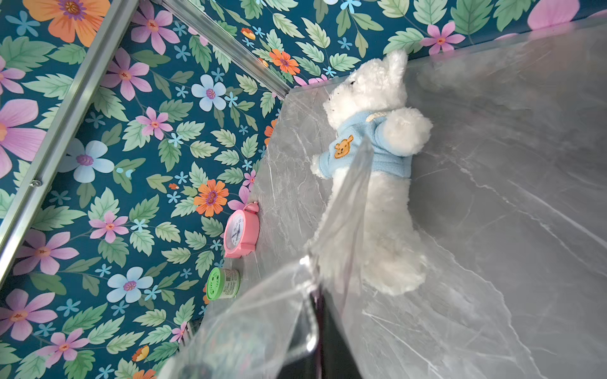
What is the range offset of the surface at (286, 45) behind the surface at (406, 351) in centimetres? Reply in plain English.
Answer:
Depth difference is 24.3 centimeters.
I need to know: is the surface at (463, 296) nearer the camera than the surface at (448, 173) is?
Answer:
Yes.
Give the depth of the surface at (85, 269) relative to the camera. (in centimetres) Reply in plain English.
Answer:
Estimated at 48.7 centimeters.
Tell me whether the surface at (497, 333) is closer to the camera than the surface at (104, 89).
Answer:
Yes.
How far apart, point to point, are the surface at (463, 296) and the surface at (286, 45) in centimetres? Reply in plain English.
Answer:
54.8 centimeters or so.
